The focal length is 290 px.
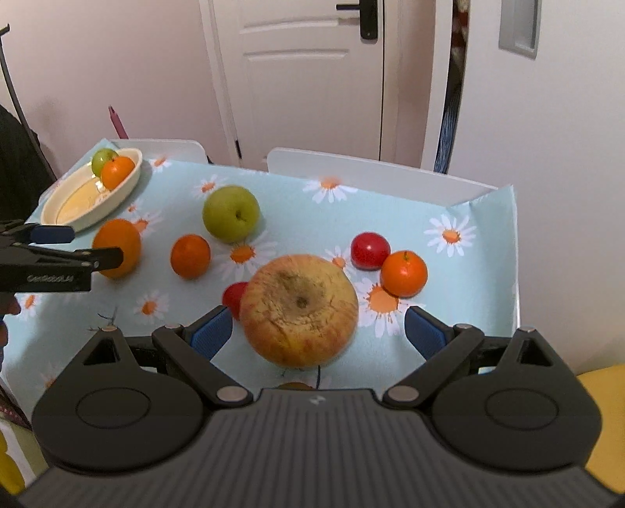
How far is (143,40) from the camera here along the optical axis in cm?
78.5

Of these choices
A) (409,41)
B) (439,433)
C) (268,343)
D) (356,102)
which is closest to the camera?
(439,433)

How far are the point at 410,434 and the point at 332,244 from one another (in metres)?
0.227

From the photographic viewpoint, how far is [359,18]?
0.833 meters

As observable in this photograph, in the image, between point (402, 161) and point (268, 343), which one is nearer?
point (268, 343)

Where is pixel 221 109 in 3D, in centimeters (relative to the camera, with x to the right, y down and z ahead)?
(-48.5, -67.1, 134.1)

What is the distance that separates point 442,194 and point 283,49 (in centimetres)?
108.9

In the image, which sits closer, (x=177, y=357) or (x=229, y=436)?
(x=229, y=436)

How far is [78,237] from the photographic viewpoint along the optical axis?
0.305 metres

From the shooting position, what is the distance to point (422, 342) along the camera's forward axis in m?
0.116

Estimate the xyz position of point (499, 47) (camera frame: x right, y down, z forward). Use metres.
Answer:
(0.193, -0.202, 0.209)

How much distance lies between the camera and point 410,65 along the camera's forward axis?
896 millimetres

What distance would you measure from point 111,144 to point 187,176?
0.789ft

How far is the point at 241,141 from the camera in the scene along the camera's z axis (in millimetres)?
1462

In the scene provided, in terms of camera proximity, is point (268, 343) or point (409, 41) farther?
point (409, 41)

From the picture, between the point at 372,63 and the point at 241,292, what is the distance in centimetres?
106.1

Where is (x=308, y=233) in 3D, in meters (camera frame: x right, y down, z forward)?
(-0.007, -0.006, 0.280)

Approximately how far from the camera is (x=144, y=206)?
1.102 ft

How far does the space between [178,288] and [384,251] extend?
18.3 centimetres

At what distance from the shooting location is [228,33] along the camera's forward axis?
1035mm

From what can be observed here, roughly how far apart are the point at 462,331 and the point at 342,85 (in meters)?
1.176

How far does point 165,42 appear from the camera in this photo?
34.78 inches

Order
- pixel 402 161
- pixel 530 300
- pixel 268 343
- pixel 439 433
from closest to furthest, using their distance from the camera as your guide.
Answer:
1. pixel 439 433
2. pixel 268 343
3. pixel 530 300
4. pixel 402 161
